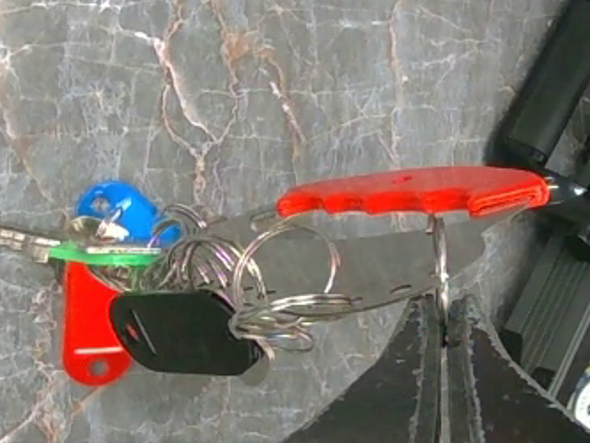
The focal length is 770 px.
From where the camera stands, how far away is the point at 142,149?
0.278 meters

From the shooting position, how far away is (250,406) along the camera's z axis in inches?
11.77

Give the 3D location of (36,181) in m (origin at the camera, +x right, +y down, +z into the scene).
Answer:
(-0.079, -0.013, 0.263)

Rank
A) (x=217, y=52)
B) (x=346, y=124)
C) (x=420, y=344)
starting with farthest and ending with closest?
(x=346, y=124) > (x=217, y=52) > (x=420, y=344)

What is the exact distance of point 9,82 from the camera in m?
0.258

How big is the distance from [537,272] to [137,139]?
181mm

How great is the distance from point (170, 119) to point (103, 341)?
0.078m

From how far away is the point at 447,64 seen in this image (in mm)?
336

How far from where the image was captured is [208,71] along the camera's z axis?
0.941 ft

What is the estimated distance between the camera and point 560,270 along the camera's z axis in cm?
32.8

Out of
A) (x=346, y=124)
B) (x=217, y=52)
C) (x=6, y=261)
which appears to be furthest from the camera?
(x=346, y=124)

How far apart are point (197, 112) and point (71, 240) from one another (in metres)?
0.061

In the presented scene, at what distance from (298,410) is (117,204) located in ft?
0.349

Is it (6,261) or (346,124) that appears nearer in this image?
(6,261)

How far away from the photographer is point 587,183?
35.0 centimetres

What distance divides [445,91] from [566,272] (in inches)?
3.82

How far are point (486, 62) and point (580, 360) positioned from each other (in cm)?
14.3

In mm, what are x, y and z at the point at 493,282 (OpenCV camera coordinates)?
(94, 29, 352)

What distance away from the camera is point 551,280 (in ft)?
1.077

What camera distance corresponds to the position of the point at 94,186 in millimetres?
270

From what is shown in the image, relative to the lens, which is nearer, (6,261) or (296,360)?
(6,261)

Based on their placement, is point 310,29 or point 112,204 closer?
point 112,204

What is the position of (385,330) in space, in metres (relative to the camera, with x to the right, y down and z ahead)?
(0.039, 0.047, 0.326)
